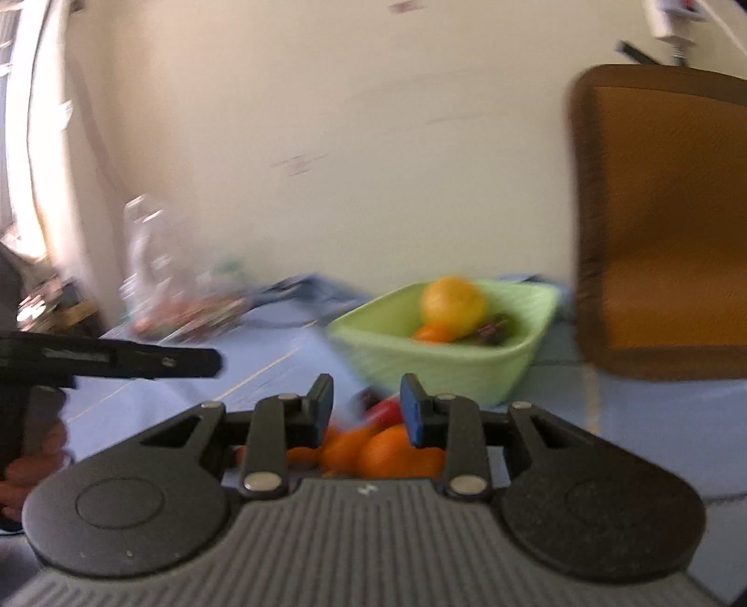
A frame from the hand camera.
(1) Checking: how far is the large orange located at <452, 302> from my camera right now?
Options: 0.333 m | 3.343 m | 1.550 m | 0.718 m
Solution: 0.333 m
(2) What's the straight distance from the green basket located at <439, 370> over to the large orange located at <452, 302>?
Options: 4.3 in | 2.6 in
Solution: 4.3 in
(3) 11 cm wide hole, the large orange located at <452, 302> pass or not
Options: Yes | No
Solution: Yes
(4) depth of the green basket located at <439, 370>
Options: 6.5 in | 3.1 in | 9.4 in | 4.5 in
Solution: 9.4 in
